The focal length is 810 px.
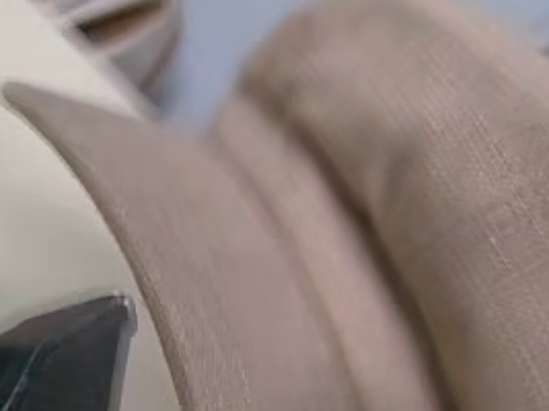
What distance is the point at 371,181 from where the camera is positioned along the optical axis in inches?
7.14

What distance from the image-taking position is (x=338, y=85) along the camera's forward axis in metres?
0.203

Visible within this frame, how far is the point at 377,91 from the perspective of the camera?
0.193 m

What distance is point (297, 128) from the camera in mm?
208

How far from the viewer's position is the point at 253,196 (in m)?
0.195

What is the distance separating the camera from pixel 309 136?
0.671 feet

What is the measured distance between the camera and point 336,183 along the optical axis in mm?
195
